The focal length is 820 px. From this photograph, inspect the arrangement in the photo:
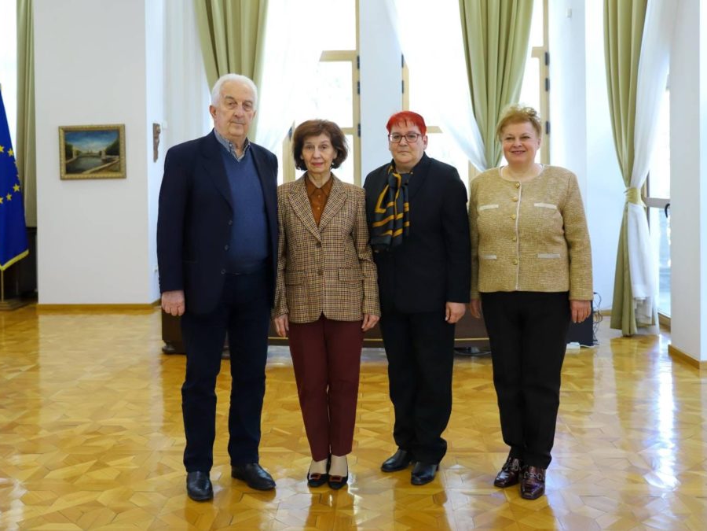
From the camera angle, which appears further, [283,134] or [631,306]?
[283,134]

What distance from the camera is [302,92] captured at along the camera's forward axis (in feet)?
32.3

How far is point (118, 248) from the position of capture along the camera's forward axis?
9.72 meters

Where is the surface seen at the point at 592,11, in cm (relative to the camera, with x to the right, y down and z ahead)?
(247, -262, 848)

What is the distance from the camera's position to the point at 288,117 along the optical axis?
9.77 m

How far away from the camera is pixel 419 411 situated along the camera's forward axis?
144 inches

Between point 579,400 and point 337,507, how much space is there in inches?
91.6

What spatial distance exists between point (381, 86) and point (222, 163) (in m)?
6.67

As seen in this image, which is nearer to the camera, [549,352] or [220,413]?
[549,352]

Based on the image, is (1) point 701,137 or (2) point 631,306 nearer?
(1) point 701,137

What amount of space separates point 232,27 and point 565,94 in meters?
3.95

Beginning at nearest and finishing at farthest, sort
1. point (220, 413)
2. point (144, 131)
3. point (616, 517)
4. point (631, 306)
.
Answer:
point (616, 517), point (220, 413), point (631, 306), point (144, 131)

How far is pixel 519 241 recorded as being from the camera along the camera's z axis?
11.1ft

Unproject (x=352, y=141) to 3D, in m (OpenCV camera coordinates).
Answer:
(-0.01, -1.52, 10.04)

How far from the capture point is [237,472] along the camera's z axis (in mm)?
3724

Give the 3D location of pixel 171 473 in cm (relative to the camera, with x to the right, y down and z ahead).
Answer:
(-85, 97, 383)

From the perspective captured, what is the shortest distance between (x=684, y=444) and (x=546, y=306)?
1385 mm

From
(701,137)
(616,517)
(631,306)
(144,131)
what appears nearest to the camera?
(616,517)

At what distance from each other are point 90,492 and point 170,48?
297 inches

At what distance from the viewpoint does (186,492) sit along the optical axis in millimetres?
3576

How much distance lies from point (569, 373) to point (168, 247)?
361 centimetres

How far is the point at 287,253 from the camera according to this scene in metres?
3.49

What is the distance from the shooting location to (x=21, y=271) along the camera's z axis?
10.5 metres
